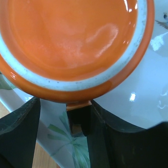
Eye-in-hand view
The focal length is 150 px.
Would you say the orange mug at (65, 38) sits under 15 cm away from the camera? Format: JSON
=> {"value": true}
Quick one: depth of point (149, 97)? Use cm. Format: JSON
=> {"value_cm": 16.6}
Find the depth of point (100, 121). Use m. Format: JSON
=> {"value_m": 0.089}
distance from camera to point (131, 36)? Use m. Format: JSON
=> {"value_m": 0.072}
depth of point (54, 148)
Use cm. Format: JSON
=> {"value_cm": 14.8}
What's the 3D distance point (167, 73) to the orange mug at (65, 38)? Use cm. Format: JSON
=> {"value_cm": 13.3}
